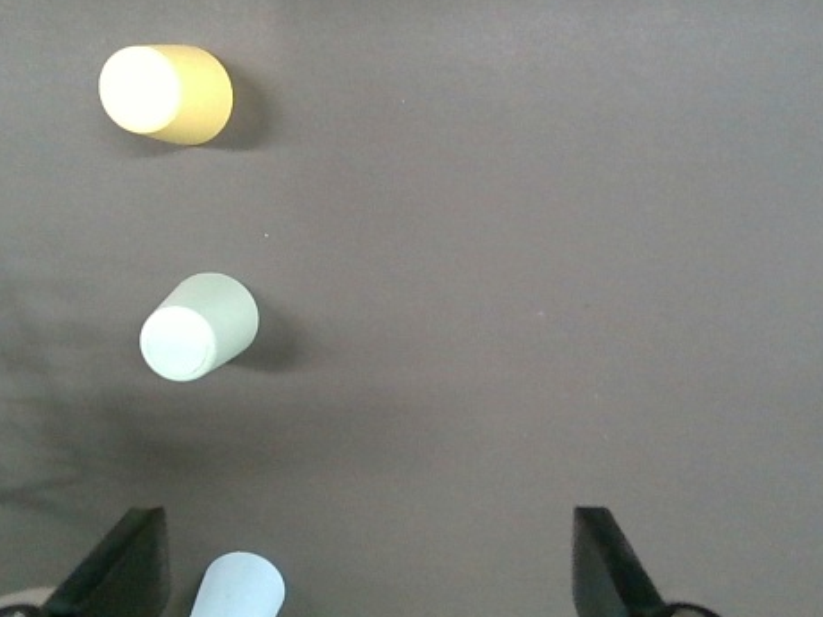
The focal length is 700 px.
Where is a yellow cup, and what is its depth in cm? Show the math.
Location: (169, 93)
Edge pixels: (165, 45), (165, 140)
Apparent size = 140 - 45 = 95 px
Real size ≈ 6.4 cm
Depth = focal length × real size / apparent size = 700 × 6.4 / 95 = 47.2 cm
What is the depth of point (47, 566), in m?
0.638
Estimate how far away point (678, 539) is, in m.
0.607
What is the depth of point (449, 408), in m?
0.588
